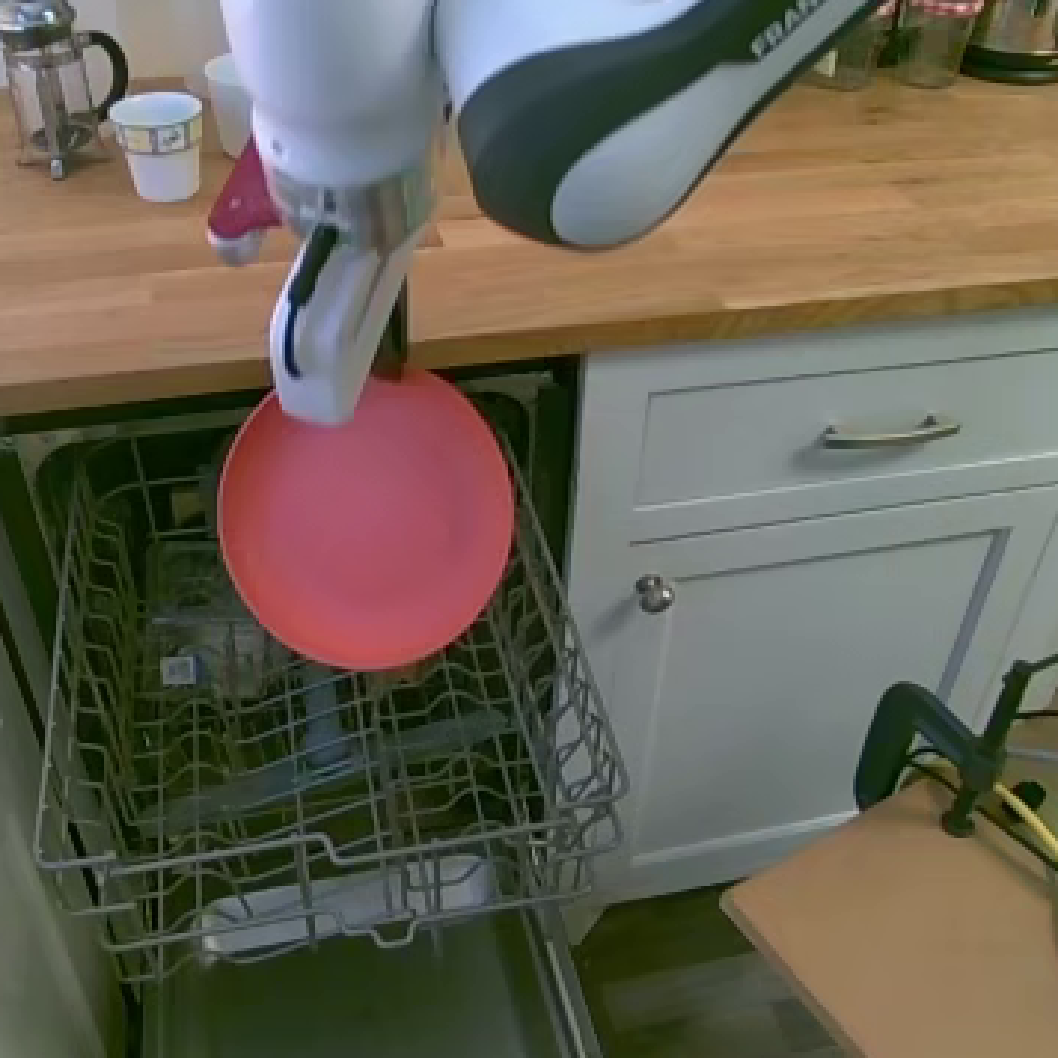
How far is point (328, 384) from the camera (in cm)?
57.3
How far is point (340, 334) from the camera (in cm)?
56.4
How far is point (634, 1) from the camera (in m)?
0.446
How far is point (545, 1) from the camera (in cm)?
44.2
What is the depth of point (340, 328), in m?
0.562
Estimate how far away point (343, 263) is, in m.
0.570
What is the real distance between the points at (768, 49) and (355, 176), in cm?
18.6
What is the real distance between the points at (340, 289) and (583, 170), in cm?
16.8
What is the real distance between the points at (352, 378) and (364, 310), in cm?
3.6
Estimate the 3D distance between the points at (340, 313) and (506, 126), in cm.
15.3
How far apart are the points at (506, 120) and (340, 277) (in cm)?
15.4
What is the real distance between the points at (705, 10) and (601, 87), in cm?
4.5
